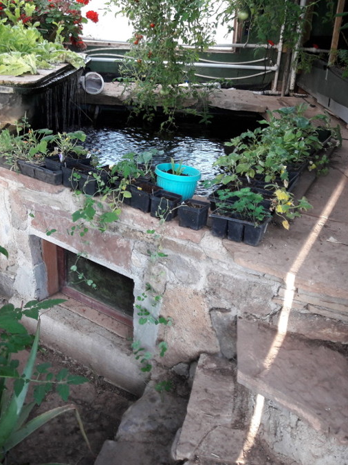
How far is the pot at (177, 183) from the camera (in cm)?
227.5
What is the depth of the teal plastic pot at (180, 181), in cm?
227.5
